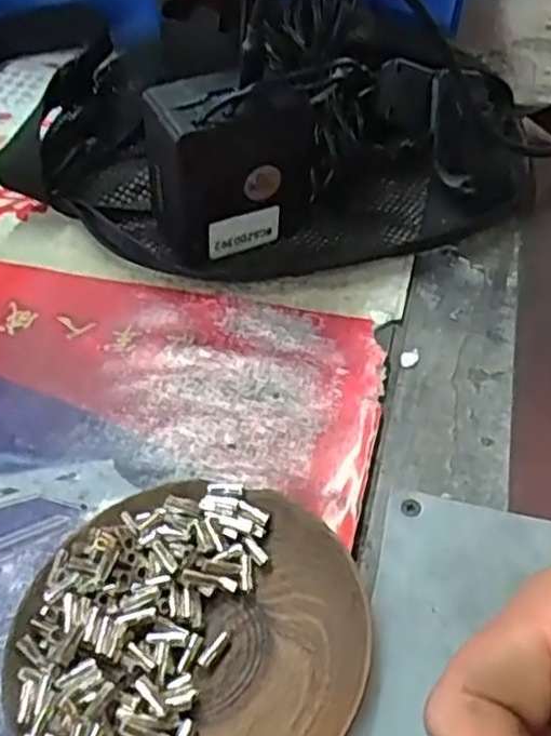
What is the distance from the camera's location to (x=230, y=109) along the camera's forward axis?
35.1 centimetres

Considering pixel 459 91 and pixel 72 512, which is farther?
pixel 459 91

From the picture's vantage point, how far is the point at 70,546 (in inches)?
11.06

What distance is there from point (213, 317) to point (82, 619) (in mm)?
163

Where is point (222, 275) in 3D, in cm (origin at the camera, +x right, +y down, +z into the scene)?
(-2.7, -4.8, 39.4)

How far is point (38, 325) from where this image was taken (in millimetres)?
379

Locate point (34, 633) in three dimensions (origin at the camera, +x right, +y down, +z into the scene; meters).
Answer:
(-0.080, 0.088, 0.261)

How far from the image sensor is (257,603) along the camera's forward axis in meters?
0.275

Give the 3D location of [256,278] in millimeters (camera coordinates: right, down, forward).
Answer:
(-10, -46, 393)

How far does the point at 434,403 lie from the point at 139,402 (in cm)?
13.1

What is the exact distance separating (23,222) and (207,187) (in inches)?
4.87

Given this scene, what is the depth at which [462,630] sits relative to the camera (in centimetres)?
26.4

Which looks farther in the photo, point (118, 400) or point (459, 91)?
point (459, 91)

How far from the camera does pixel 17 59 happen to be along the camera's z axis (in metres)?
0.538

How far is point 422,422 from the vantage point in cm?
33.3

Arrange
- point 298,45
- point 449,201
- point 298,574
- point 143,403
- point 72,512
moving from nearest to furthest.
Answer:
point 298,574, point 72,512, point 143,403, point 298,45, point 449,201

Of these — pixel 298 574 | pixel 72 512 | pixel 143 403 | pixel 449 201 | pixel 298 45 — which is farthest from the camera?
pixel 449 201

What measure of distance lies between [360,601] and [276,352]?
0.438 ft

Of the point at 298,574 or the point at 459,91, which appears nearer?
the point at 298,574

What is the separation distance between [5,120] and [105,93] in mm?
69

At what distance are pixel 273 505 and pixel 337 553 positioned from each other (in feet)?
0.103

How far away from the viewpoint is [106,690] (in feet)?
0.802

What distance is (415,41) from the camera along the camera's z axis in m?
0.458
